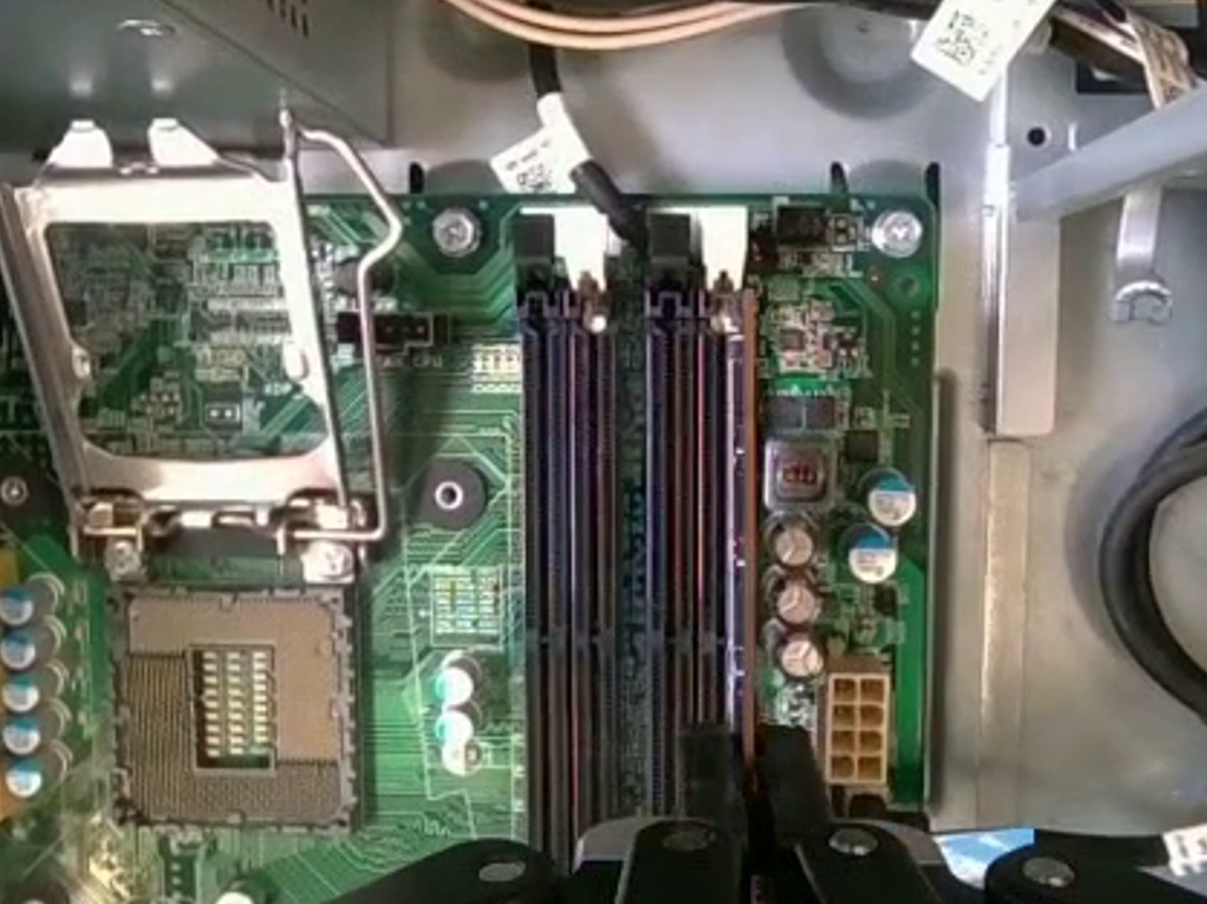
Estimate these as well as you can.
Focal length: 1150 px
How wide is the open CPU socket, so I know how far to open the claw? 4.0 cm
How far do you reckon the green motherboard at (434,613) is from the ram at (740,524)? 5.5 cm
